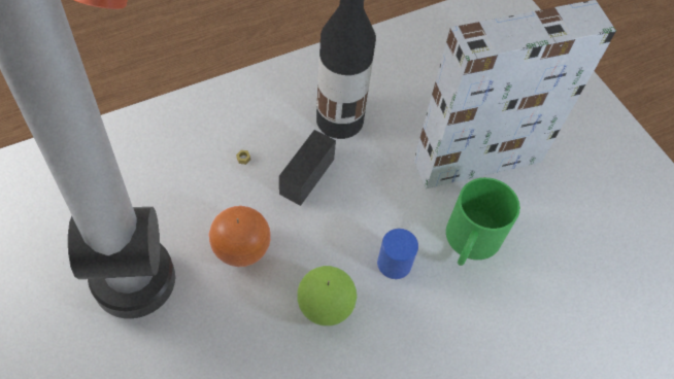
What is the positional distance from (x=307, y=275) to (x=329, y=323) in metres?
0.068

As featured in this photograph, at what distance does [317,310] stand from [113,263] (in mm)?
256

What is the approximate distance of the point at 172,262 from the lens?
0.954 meters

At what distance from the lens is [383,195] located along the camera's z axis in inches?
40.56

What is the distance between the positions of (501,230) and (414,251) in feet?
0.382

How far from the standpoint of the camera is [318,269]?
0.892 m

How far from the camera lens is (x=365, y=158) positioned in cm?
106.3

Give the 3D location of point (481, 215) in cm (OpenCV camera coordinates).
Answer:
(21.2, 3.9, 101.7)

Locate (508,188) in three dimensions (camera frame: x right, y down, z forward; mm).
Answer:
(233, -1, 943)

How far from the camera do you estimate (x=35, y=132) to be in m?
0.622

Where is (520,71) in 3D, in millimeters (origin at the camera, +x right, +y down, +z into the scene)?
(224, -144, 848)

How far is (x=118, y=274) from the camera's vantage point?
81.5 centimetres

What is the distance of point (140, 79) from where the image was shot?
198.3cm

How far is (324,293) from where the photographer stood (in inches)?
34.13

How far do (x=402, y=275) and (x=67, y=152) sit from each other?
0.487 m

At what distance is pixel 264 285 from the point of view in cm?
94.3

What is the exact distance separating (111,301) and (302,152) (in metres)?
0.333
